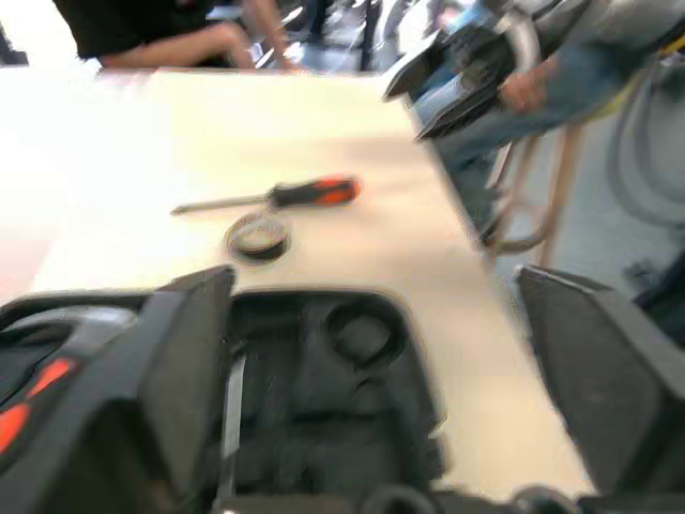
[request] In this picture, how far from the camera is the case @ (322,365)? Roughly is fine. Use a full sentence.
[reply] The depth at the case @ (322,365) is 11 inches.
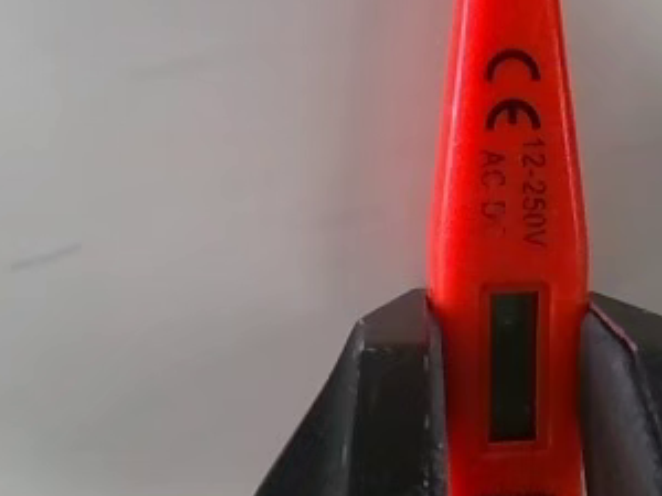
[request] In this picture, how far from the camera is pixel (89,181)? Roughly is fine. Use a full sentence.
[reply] The depth at pixel (89,181) is 4 inches.
